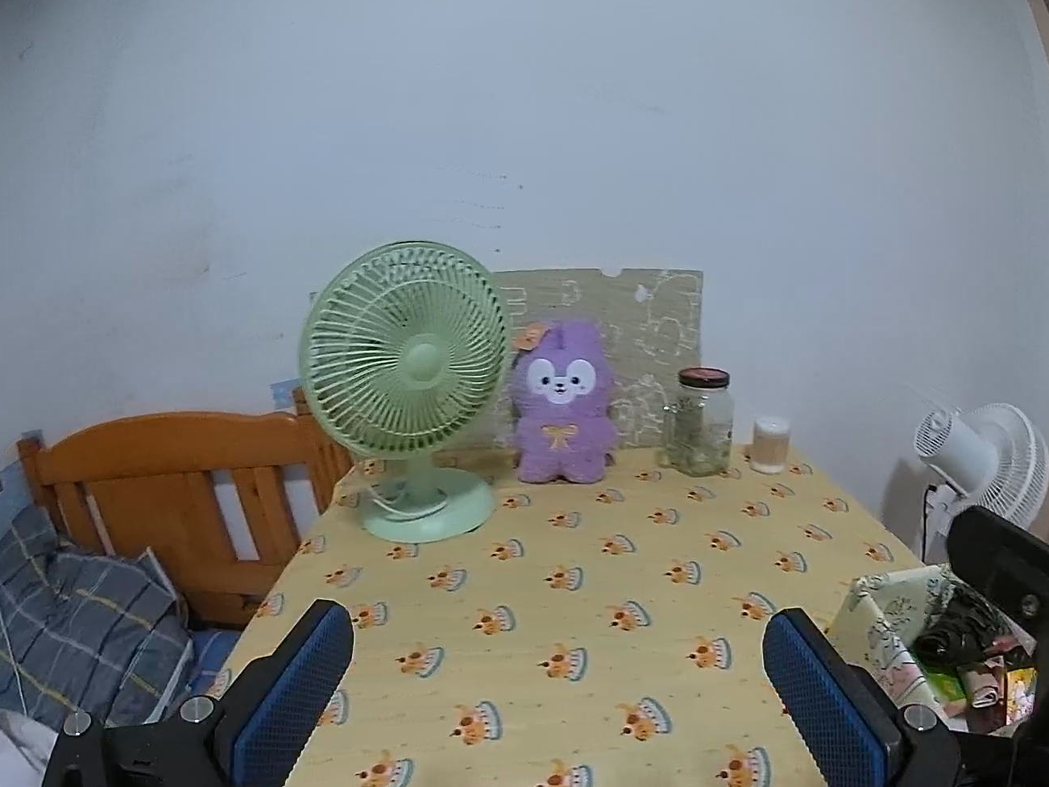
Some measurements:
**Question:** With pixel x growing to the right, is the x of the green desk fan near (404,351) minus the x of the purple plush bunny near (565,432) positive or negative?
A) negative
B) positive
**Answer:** A

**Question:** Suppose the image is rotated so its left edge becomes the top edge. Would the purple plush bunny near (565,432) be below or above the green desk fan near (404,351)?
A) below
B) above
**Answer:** A

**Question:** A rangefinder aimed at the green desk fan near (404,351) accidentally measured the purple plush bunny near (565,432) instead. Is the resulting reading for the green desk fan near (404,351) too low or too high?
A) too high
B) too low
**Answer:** A

